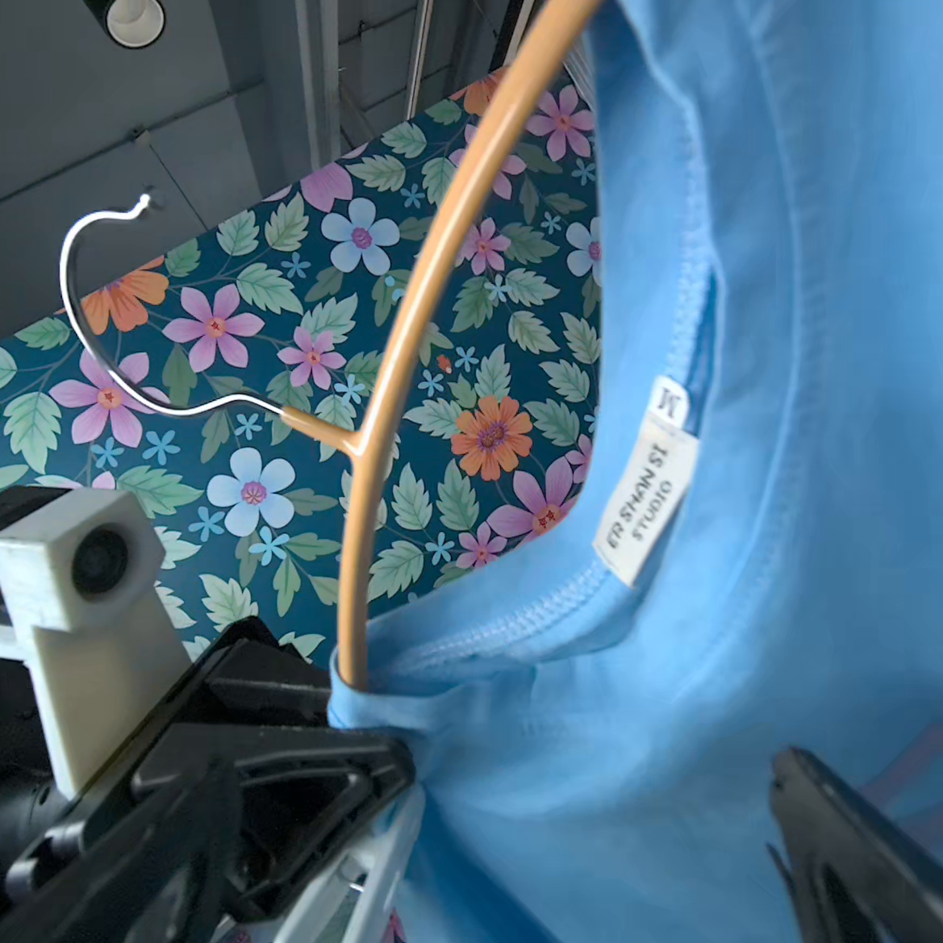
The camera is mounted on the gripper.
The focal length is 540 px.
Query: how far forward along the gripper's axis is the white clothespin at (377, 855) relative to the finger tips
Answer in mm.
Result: 40
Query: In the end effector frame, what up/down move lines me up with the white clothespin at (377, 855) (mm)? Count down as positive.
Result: +89
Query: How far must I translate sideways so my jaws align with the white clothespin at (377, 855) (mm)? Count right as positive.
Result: -37
